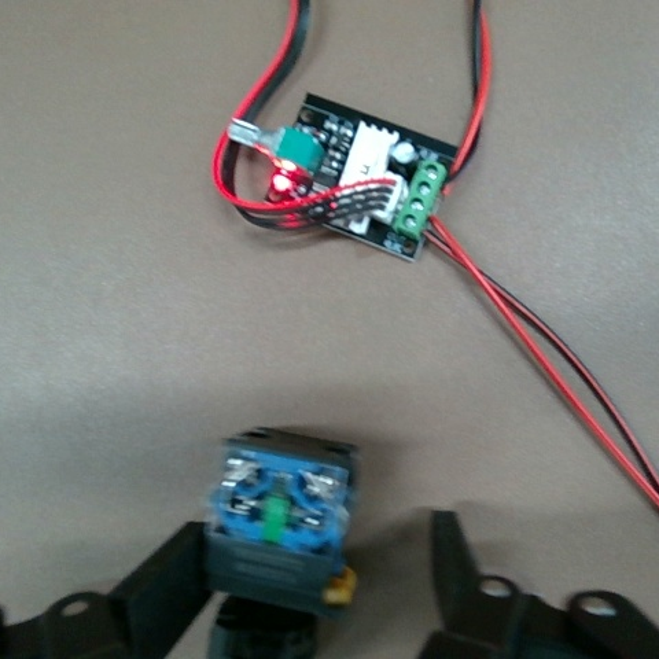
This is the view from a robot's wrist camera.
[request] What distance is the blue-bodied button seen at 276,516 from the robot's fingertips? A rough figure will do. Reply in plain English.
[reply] Distance from the claw tips to the blue-bodied button seen at 276,516 is estimated at 4 cm.
